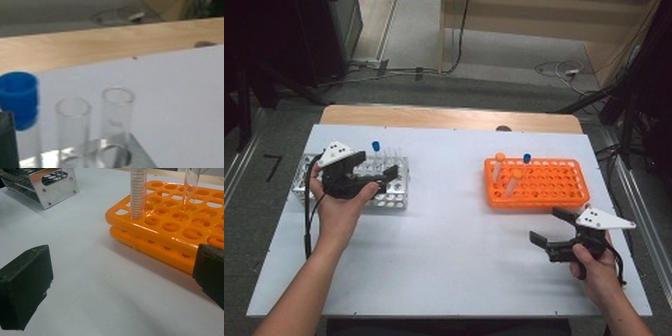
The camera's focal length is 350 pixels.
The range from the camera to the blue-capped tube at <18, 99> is five inches.
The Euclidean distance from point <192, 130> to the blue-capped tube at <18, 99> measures nine inches.
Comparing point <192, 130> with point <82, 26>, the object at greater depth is point <82, 26>.
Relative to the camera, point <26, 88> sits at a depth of five inches.
